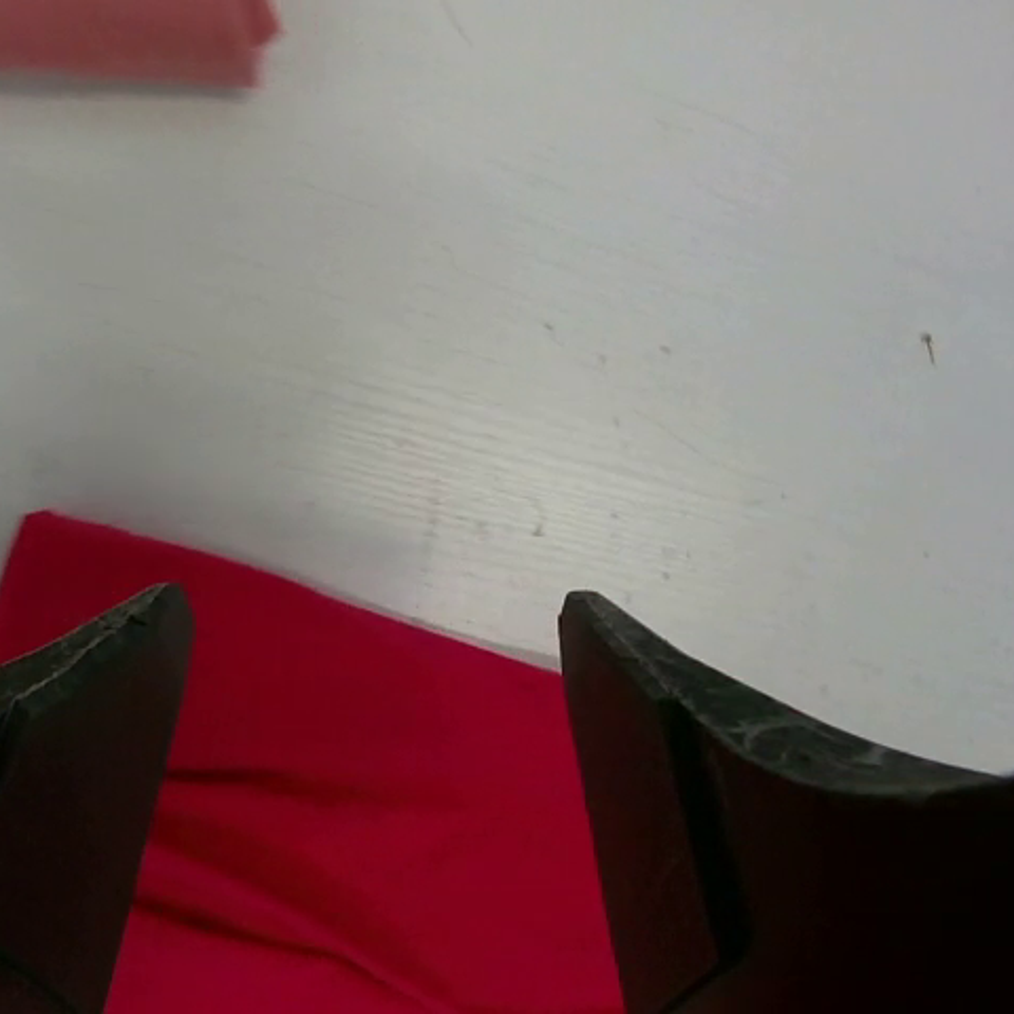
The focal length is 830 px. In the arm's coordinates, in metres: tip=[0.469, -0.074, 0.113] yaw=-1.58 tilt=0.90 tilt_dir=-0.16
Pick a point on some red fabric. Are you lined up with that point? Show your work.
Red fabric: pixel (159, 41)
Where the gripper would land if lowered straight down: (327, 573)
Gap right in the image ≈ -0.042 m
Gap up in the image ≈ 0.130 m
Image right, in the arm's axes = (cos(yaw), sin(yaw)) = (cos(-1.58), sin(-1.58)) = (-0.009, -1.000)
Image up, in the arm's axes = (-sin(yaw), cos(yaw)) = (1.000, -0.009)
Move = gap right × image right + gap up × image up = -0.042 × (-0.009, -1.000) + 0.130 × (1.000, -0.009) = (0.130, 0.041) m
Goal = tip + move = (0.469, -0.074) + (0.130, 0.041) = (0.599, -0.033) m
Length of the move = √(0.130² + 0.041²) = 0.136 m
Lined up (within 0.02 m)? 0.136 ≥ 0.02, so no
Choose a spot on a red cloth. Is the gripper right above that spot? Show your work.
Red cloth: pixel (370, 839)
Where the gripper would land if lowered straight down: (327, 573)
Gap right in the image ≈ 0.013 m
Gap up in the image ≈ -0.078 m
Image right, in the arm's axes = (cos(yaw), sin(yaw)) = (cos(-1.58), sin(-1.58)) = (-0.009, -1.000)
Image up, in the arm's axes = (-sin(yaw), cos(yaw)) = (1.000, -0.009)
Move = gap right × image right + gap up × image up = 0.013 × (-0.009, -1.000) + (-0.078) × (1.000, -0.009) = (-0.078, -0.012) m
Goal = tip + move = (0.469, -0.074) + (-0.078, -0.012) = (0.391, -0.086) m
Length of the move = √((-0.078)² + (-0.012)²) = 0.079 m
Lined up (within 0.02 m)? 0.079 ≥ 0.02, so no
